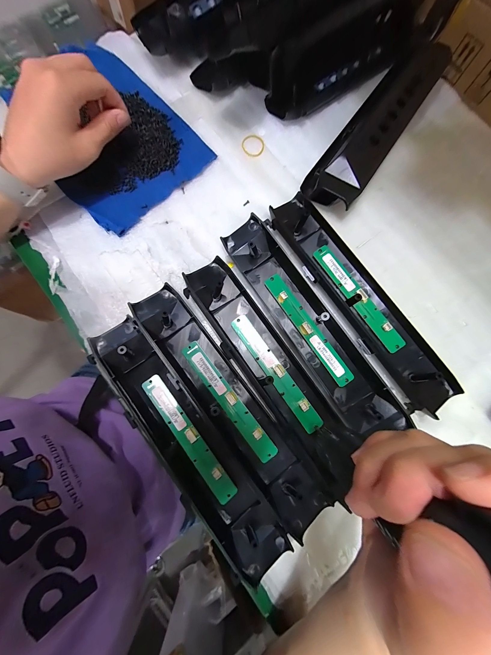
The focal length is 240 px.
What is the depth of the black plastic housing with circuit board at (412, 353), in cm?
26.0
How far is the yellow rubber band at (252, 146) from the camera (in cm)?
31.0
